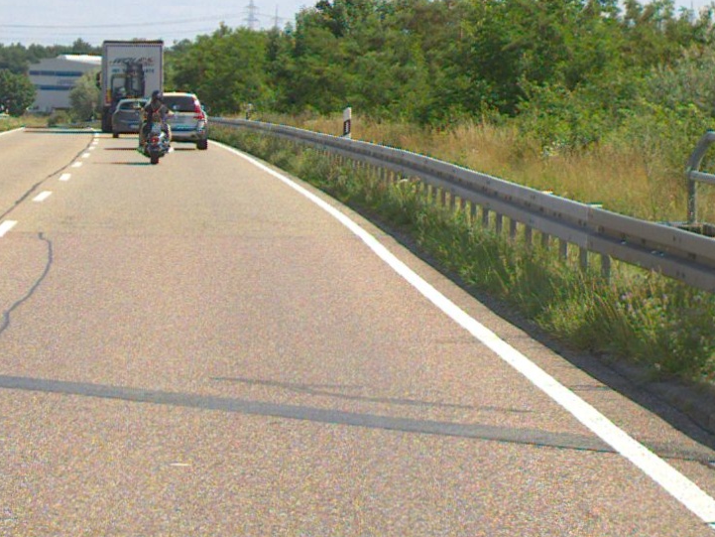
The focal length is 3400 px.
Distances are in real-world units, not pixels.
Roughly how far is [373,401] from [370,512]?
4680mm

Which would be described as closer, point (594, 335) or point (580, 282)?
point (594, 335)

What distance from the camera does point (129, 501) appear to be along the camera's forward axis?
41.7 feet

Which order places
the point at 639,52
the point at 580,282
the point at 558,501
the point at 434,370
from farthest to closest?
the point at 639,52 > the point at 580,282 > the point at 434,370 > the point at 558,501

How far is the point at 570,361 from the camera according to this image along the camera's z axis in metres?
19.9

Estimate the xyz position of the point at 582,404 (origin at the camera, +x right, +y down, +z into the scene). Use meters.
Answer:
(1.13, 0.67, 17.13)

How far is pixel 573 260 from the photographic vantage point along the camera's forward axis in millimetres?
26829

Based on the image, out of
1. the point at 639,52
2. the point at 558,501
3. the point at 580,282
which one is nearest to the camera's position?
the point at 558,501

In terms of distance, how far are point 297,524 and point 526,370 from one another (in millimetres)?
7081

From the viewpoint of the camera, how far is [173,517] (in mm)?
12230

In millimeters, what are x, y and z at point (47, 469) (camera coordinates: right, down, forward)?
(-1261, 809, 13810)

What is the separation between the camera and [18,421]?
15745mm

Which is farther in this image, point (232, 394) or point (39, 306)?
point (39, 306)

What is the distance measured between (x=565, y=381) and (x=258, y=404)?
233cm

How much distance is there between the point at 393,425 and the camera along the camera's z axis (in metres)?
16.0

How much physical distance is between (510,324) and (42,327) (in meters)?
3.31

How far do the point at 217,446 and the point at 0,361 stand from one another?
4.78 meters

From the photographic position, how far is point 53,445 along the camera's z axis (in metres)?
14.8

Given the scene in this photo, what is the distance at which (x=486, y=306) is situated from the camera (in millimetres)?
25183

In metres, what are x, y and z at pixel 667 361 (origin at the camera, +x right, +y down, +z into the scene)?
(1.68, 0.50, 18.48)

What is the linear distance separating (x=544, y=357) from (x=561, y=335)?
159 centimetres

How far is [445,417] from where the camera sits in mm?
16282
